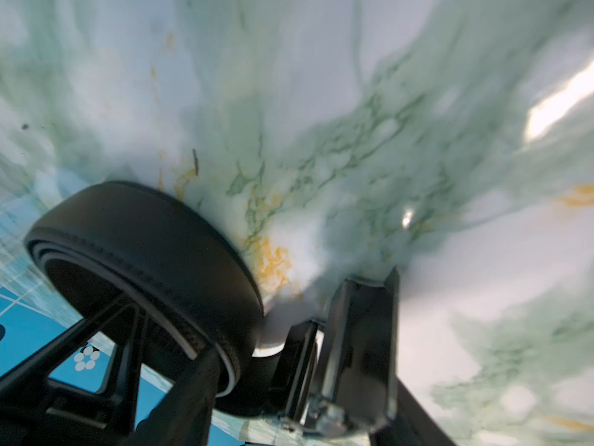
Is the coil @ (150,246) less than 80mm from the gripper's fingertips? yes
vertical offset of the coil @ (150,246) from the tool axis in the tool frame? 39mm up
